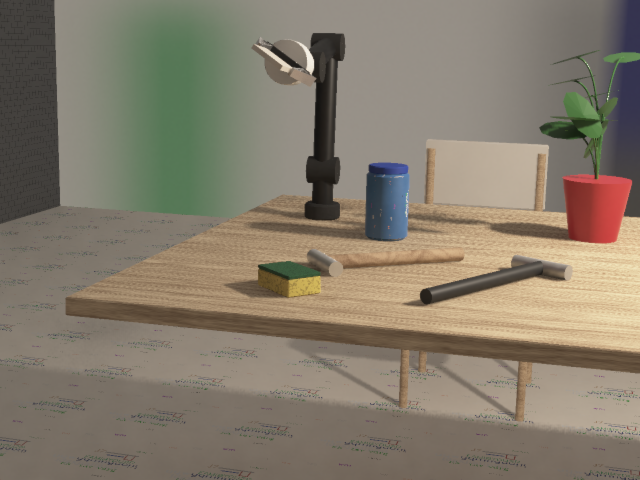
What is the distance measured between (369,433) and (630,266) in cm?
142.3

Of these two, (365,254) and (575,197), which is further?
(575,197)

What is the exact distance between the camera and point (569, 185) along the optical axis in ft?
6.782

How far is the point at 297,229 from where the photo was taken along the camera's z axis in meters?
2.145

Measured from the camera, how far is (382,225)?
6.654ft

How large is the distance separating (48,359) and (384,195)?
212.9 cm

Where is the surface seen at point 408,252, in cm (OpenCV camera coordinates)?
(16.0, 2.3, 182.3)

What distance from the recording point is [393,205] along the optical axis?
2.020 metres

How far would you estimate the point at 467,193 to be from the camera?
11.586 ft

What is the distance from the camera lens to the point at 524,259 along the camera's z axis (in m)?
1.787

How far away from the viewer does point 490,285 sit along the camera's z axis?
5.421ft

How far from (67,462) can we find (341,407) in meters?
0.918

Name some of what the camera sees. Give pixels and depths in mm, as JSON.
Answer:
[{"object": "hammer", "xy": [381, 259], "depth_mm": 1800}, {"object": "jar", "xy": [387, 201], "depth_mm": 2017}]

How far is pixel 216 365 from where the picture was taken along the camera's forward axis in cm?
371.0

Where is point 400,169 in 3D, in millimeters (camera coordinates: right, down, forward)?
(161, -141, 2014)

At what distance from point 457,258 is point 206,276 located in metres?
0.471

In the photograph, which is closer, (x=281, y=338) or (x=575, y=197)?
(x=575, y=197)

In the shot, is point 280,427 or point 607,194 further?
point 280,427
